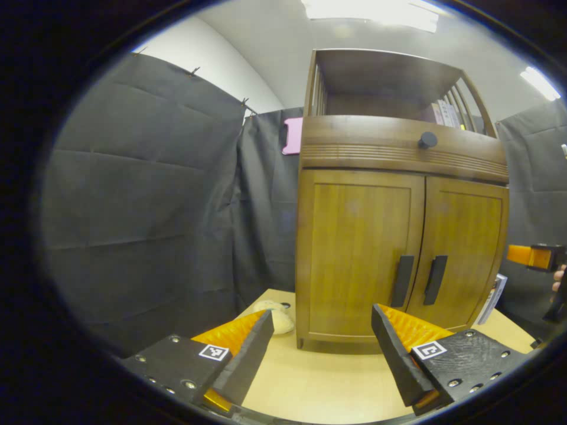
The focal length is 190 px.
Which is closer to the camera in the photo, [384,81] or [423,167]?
[423,167]

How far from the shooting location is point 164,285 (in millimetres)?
731

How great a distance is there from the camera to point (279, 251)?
3.669 ft

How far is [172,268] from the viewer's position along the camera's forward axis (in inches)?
31.30

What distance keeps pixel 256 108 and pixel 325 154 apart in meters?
1.62

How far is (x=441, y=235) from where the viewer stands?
30.5 cm

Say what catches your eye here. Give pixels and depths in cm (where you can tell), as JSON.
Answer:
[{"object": "shoe cabinet", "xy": [403, 236], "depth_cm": 34.4}, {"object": "tabletop", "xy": [322, 383]}]

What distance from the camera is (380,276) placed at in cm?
35.9

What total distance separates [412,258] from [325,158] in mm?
316

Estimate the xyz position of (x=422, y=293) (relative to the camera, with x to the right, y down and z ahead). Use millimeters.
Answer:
(316, 221, 315)

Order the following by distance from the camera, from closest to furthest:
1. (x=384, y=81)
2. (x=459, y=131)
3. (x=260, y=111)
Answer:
1. (x=459, y=131)
2. (x=384, y=81)
3. (x=260, y=111)

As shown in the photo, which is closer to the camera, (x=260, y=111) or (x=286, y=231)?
(x=286, y=231)

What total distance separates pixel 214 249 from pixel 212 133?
81.3cm

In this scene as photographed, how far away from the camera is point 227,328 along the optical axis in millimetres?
105

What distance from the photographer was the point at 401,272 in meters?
0.33

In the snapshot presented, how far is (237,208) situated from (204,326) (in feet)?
2.81

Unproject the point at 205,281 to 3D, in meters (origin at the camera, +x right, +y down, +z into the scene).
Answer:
(-0.453, 0.428, 0.930)

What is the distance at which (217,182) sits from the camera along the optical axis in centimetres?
110.6
